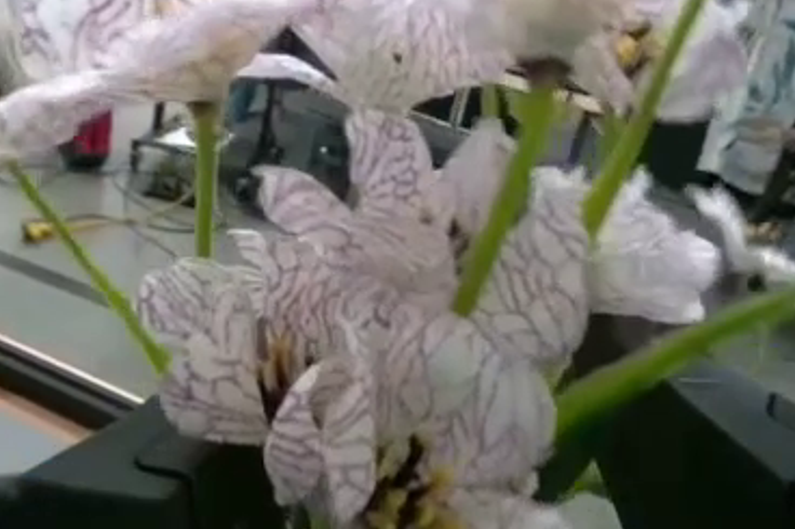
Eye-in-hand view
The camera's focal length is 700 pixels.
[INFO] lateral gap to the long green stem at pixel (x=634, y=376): Right by 0.02 m
